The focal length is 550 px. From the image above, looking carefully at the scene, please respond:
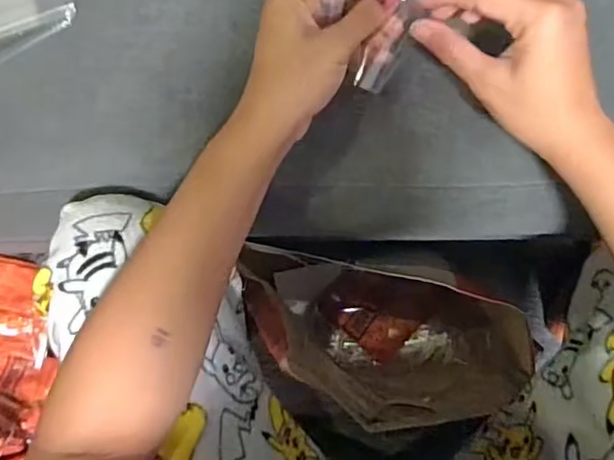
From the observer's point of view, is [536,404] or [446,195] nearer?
[446,195]

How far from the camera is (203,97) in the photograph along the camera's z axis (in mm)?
398

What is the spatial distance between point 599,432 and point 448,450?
0.648 ft

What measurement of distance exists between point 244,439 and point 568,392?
0.234 metres

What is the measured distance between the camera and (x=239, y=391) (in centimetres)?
40.2

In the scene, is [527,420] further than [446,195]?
Yes

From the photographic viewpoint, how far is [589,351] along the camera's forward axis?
0.391m

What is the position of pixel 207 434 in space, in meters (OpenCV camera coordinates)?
(-0.066, 0.135, 0.380)

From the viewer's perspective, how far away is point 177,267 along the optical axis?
0.303 meters

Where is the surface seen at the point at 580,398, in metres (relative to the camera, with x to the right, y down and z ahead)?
(0.188, 0.114, 0.385)

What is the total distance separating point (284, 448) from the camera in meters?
0.438

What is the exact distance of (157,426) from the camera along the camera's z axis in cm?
31.6

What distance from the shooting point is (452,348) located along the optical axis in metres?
0.673

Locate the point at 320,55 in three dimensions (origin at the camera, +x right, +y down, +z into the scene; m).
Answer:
(0.008, -0.101, 0.309)

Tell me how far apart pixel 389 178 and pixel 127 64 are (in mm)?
211

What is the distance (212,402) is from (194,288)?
4.16 inches

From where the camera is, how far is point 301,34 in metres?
0.304

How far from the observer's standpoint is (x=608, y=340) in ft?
1.227

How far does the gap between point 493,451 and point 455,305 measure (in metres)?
0.257
